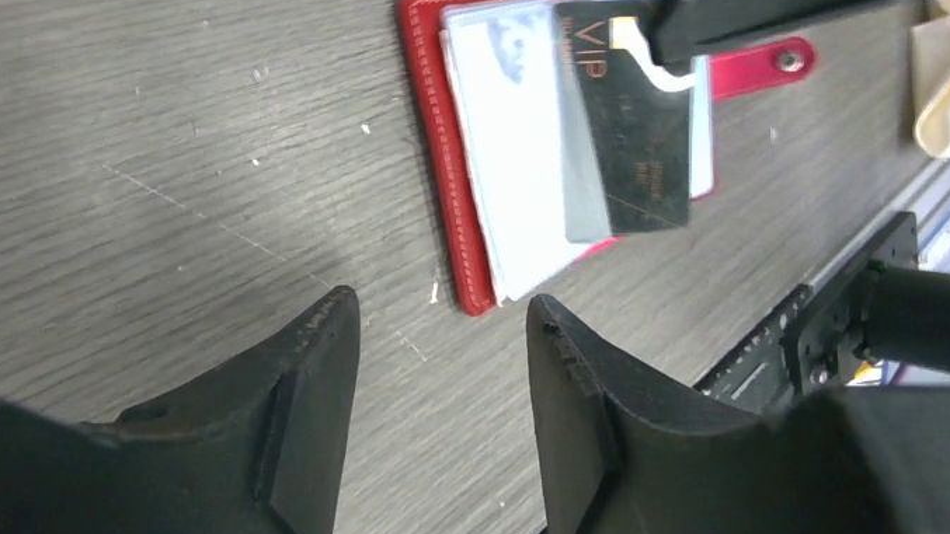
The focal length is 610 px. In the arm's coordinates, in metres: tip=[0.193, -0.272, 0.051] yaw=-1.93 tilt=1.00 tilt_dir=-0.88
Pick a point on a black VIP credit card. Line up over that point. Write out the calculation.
Black VIP credit card: at (637, 115)
Going straight down, the gripper lands at: (359, 285)
Gap right in the image: about 0.102 m
Gap up in the image: about 0.056 m
Image right, in the arm's axes = (cos(yaw), sin(yaw)) = (cos(-1.93), sin(-1.93)) = (-0.352, -0.936)
Image up, in the arm's axes = (-sin(yaw), cos(yaw)) = (0.936, -0.352)
Move = gap right * image right + gap up * image up = 0.102 * (-0.352, -0.936) + 0.056 * (0.936, -0.352) = (0.017, -0.115) m
Goal = tip + move = (0.193, -0.272) + (0.017, -0.115) = (0.210, -0.387) m
Length of the move = sqrt(0.017^2 + (-0.115)^2) = 0.116 m
Lined up already (within 0.02 m)? 0.116 >= 0.02, so no
